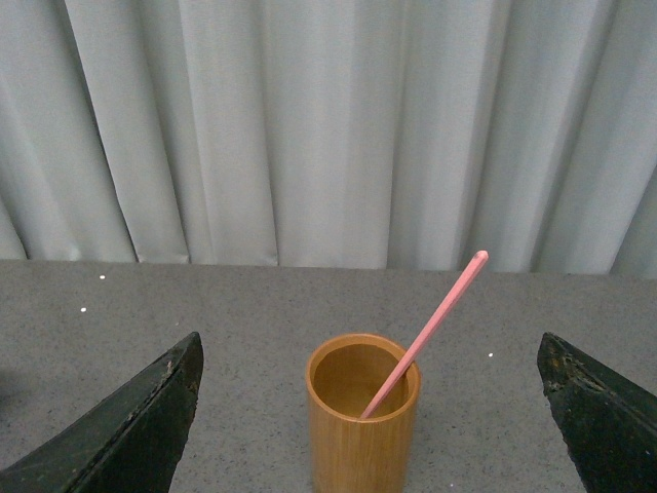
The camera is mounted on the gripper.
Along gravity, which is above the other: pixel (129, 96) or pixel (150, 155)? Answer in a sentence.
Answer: Of pixel (129, 96) and pixel (150, 155), pixel (129, 96) is higher.
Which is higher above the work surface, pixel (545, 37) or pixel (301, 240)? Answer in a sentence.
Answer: Of pixel (545, 37) and pixel (301, 240), pixel (545, 37) is higher.
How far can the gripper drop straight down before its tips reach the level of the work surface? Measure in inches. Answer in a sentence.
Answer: The tool tip's height over the work surface is 11 in.
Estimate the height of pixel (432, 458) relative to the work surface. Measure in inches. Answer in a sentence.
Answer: Pixel (432, 458) is 0 in above the work surface.
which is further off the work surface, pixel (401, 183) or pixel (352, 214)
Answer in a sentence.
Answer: Of pixel (401, 183) and pixel (352, 214), pixel (401, 183) is higher.
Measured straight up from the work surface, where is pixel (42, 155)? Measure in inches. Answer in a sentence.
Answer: Pixel (42, 155) is 7 in above the work surface.
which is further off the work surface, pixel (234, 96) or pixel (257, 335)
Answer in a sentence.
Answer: The one that's higher is pixel (234, 96).
